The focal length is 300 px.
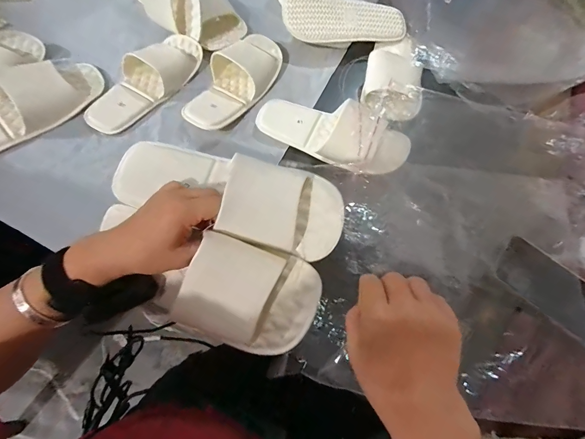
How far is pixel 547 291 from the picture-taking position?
376mm

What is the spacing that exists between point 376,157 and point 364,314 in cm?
29.5

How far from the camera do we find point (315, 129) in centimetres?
50.2

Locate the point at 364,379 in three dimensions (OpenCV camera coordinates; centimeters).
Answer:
(5.6, 12.3, 23.5)

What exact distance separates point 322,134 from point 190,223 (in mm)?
293

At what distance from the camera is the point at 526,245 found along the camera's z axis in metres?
0.401

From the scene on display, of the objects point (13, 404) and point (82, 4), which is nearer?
point (82, 4)

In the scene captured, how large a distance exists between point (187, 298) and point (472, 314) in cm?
33.7

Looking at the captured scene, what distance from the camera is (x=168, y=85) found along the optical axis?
53.0cm

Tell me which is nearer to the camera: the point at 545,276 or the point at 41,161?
the point at 545,276

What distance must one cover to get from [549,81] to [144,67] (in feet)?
2.396

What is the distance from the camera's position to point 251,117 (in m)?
0.524

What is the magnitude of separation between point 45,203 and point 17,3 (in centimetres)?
47.8

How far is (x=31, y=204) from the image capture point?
18.86 inches

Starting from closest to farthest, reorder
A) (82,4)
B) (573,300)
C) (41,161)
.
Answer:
(573,300) < (41,161) < (82,4)

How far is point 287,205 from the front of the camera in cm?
32.7

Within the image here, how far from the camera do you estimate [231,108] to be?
516mm

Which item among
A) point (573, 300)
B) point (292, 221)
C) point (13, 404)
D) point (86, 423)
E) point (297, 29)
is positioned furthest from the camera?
point (13, 404)

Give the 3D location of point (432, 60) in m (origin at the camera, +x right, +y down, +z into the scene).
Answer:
(0.250, -0.282, 0.541)

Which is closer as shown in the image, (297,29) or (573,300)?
(573,300)

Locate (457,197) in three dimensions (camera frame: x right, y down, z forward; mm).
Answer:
(233, -32, 430)

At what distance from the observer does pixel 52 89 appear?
48.1cm

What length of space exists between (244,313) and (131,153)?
23.6 centimetres
